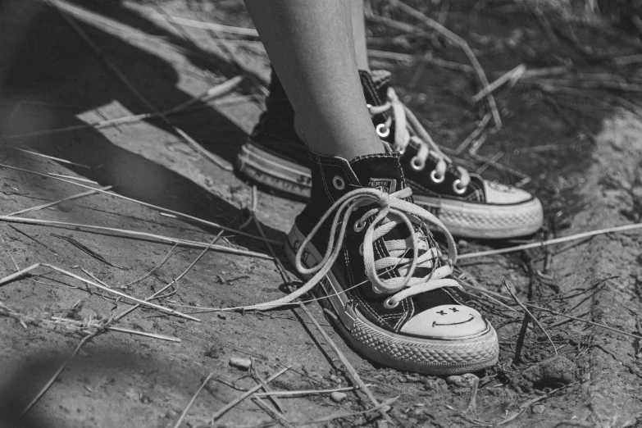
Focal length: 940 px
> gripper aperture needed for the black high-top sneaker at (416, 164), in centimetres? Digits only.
8.6
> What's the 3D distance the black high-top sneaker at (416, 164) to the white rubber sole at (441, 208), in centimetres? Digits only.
4.8
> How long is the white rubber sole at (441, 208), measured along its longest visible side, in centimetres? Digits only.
28.0
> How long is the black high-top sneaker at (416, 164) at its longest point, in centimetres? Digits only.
27.2
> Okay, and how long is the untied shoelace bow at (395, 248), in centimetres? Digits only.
16.0
